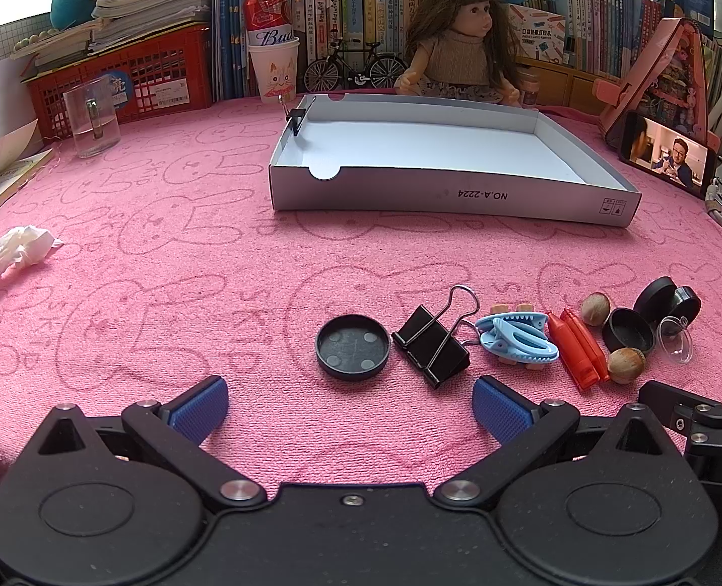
How much distance separates the camera from the empty white shallow box near (436, 148)? In cm, please.
36.3 centimeters
When you look at this photo, can you tell me which of the two, the black binder clip near (431, 344) or the red basket near (154, 73), is positioned farther away from the camera that took it?
the red basket
How far away from the viewer does the blue hair clip near (519, 336) sit? In cm, please.
17.0 centimeters
I'd like the distance from the camera to the black lid near (353, 347). In cm, please.
17.3 centimeters
Tell me how far it is between the blue hair clip near (519, 336) and the black lid near (353, 347). In cm, please.
8.1 centimeters
Looking at this photo, would you say point (521, 188) is nearer to the camera than point (326, 290)? Write 1 for yes and 0 for no.
0
Distance of the cup near (276, 72) from the lens? In cm, please.
47.7 centimeters
